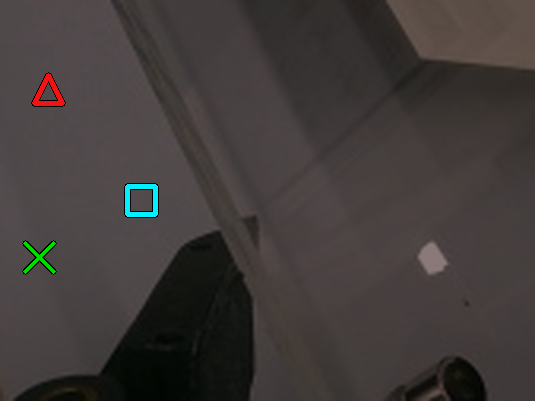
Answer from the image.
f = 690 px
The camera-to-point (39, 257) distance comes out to 142 mm.
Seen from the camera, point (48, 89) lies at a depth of 161 mm.
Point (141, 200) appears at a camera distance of 154 mm.
